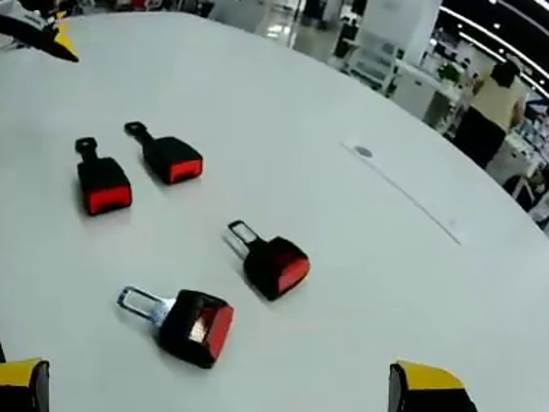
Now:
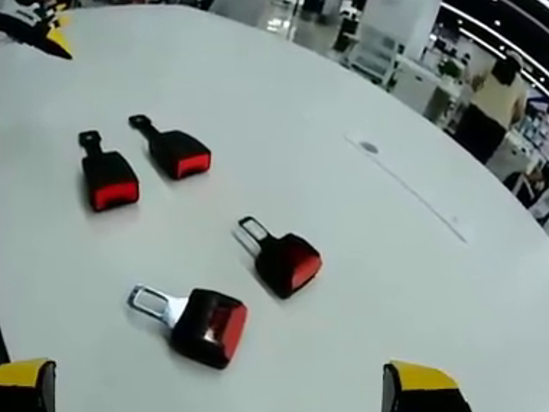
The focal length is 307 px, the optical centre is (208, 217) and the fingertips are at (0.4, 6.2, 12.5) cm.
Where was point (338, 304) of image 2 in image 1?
[329, 305]
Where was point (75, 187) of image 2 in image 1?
[71, 191]
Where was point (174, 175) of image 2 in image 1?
[166, 180]
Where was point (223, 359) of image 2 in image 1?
[209, 358]
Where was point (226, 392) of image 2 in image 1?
[216, 392]
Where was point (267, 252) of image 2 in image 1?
[255, 254]
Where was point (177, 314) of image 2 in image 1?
[165, 314]
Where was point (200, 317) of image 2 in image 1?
[187, 317]
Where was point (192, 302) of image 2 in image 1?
[180, 303]
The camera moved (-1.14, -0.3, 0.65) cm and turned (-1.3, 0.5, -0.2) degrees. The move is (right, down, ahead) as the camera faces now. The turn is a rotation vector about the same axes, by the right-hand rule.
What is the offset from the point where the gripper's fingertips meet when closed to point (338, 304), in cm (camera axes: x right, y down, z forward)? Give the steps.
In image 1: (329, 305)
Lens distortion: too large to triangulate
Depth ≈ 26.6 cm
Right of the camera ≈ 12.4 cm
Down from the camera ≈ 8.2 cm
Offset = (right, down, depth) - fingertips = (12.4, 8.2, 26.6) - (0.4, 6.2, 12.5) = (12.0, 2.0, 14.1) cm
If I closed now, would that point be between the fingertips? no
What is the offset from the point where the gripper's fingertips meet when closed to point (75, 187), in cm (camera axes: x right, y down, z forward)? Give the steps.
In image 1: (71, 191)
Lens distortion: small
Corrected for the turn = (71, 191) rotated by (1.3, -0.5, 0.2) degrees = (68, 183)
Parallax in x = 68 - 75 = -7 px, too small to triangulate
Depth ≈ 31.6 cm
Right of the camera ≈ -14.7 cm
Down from the camera ≈ -3.4 cm
Offset = (right, down, depth) - fingertips = (-14.7, -3.4, 31.6) - (0.4, 6.2, 12.5) = (-15.1, -9.6, 19.1) cm
If I closed now, would that point be between the fingertips? no
